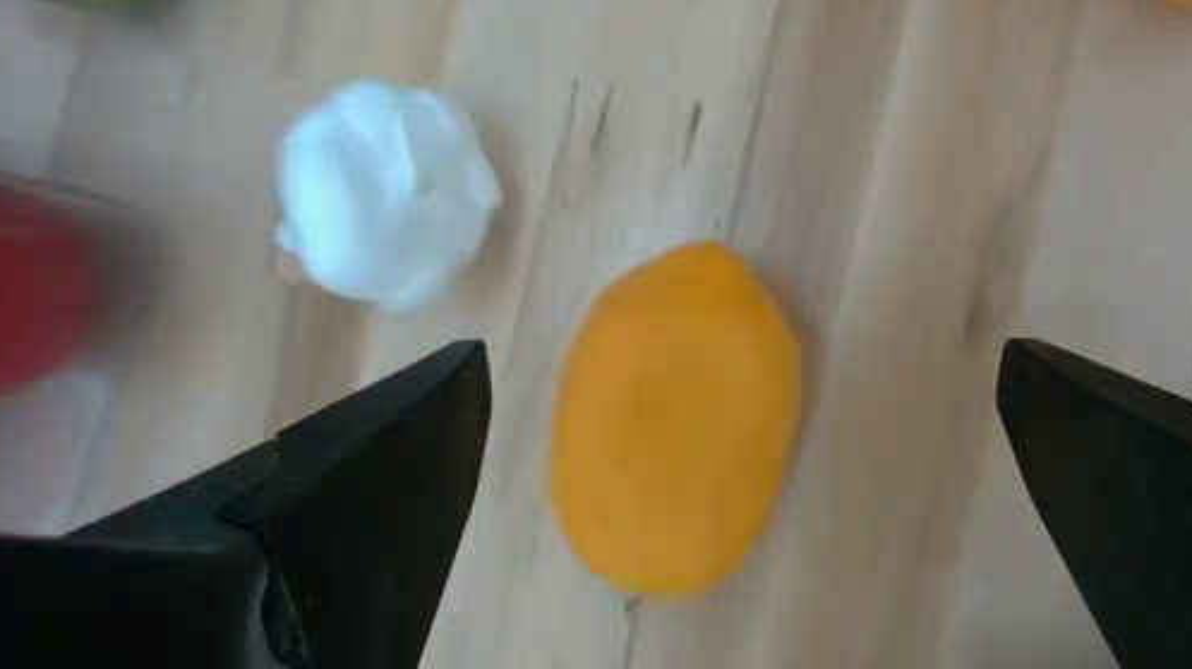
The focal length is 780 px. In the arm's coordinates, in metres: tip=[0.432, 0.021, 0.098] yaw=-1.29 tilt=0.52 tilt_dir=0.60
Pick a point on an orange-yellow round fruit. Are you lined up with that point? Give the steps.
Orange-yellow round fruit: at (679, 384)
Spot straight below the gripper: (770, 373)
Error right in the image ≈ -0.018 m
Error up in the image ≈ -0.002 m
Image right, in the arm's axes = (cos(yaw), sin(yaw)) = (cos(-1.29), sin(-1.29)) = (0.277, -0.961)
Image up, in the arm's axes = (-sin(yaw), cos(yaw)) = (0.961, 0.277)
Move = error right × image right + error up × image up = -0.018 × (0.277, -0.961) + (-0.002) × (0.961, 0.277) = (-0.007, 0.017) m
New position = tip + move = (0.432, 0.021) + (-0.007, 0.017) = (0.425, 0.038) m
Distance to move = √((-0.007)² + 0.017²) = 0.018 m
Lined up (within 0.02 m)? 0.018 < 0.02, so yes
